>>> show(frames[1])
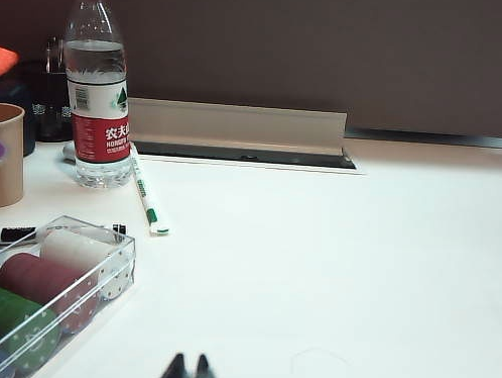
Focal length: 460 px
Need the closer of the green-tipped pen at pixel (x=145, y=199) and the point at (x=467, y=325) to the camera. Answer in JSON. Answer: {"value": "point at (x=467, y=325)"}
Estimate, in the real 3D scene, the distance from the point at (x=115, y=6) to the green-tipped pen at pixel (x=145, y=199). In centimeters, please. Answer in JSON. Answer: {"value_cm": 32.9}
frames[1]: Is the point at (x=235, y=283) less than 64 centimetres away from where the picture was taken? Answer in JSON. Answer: {"value": true}
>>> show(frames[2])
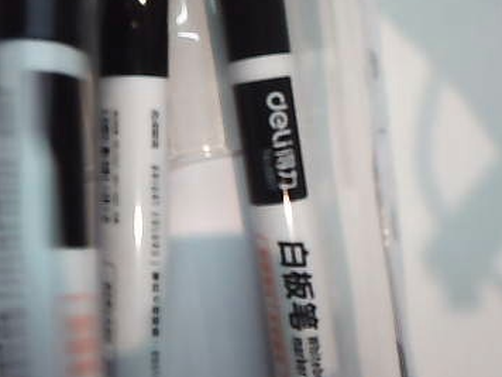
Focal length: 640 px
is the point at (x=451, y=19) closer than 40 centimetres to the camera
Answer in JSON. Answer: {"value": true}
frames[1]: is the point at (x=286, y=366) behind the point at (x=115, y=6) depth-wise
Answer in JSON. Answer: {"value": false}
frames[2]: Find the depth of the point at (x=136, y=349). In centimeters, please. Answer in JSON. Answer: {"value_cm": 13.8}
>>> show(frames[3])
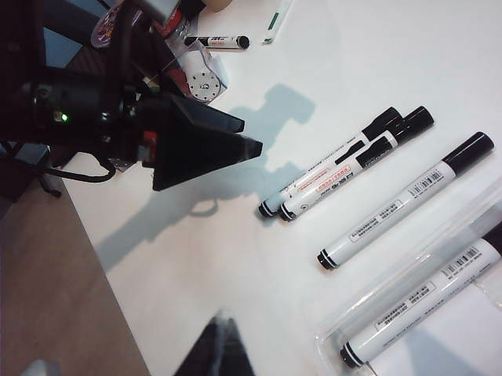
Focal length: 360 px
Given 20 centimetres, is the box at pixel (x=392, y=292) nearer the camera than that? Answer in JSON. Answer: {"value": false}
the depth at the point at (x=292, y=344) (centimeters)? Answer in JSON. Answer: {"value_cm": 26.6}
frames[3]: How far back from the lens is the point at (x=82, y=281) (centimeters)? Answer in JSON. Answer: {"value_cm": 210.3}
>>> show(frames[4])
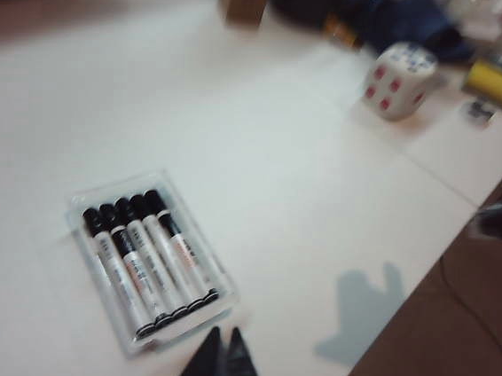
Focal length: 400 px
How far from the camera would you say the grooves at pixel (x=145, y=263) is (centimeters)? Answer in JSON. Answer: {"value_cm": 38.3}
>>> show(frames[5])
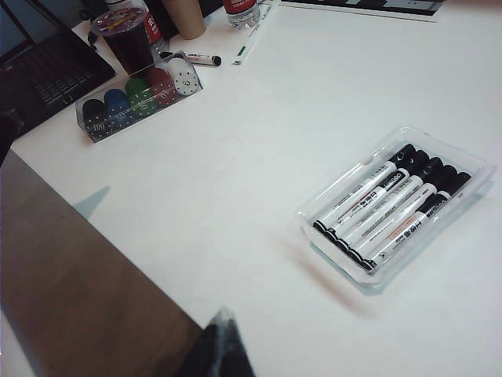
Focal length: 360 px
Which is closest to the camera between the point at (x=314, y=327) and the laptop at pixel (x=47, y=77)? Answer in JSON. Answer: {"value": "point at (x=314, y=327)"}
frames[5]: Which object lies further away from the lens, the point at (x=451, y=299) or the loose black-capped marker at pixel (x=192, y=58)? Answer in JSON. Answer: {"value": "loose black-capped marker at pixel (x=192, y=58)"}
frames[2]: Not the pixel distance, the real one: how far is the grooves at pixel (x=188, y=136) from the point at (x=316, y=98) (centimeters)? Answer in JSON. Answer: {"value_cm": 3.7}
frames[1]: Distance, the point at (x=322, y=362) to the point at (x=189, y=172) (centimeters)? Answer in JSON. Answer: {"value_cm": 33.8}
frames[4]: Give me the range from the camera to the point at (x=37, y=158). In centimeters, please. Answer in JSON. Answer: {"value_cm": 45.2}
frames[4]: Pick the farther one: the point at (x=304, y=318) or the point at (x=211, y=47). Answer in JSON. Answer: {"value": "point at (x=211, y=47)"}
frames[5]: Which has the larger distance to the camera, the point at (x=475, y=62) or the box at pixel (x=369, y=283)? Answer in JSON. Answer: {"value": "point at (x=475, y=62)"}
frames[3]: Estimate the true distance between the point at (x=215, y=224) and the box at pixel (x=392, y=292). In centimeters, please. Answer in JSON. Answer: {"value_cm": 18.8}
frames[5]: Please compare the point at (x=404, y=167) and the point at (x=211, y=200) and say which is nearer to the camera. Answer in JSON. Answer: {"value": "point at (x=404, y=167)"}
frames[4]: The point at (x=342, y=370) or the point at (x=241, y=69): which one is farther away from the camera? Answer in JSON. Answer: {"value": "point at (x=241, y=69)"}
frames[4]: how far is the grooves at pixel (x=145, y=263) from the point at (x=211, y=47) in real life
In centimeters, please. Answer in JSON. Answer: {"value_cm": 41.0}
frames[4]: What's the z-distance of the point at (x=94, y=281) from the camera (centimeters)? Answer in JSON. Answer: {"value_cm": 37.8}
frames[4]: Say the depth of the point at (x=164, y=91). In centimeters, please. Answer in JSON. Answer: {"value_cm": 56.8}
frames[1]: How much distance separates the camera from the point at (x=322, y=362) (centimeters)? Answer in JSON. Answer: {"value_cm": 32.0}
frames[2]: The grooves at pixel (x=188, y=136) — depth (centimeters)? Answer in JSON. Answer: {"value_cm": 14.9}
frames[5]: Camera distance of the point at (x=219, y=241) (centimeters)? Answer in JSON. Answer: {"value_cm": 40.0}
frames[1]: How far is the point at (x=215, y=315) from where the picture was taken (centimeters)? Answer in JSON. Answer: {"value_cm": 35.1}
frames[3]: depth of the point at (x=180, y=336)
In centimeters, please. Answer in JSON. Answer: {"value_cm": 32.9}
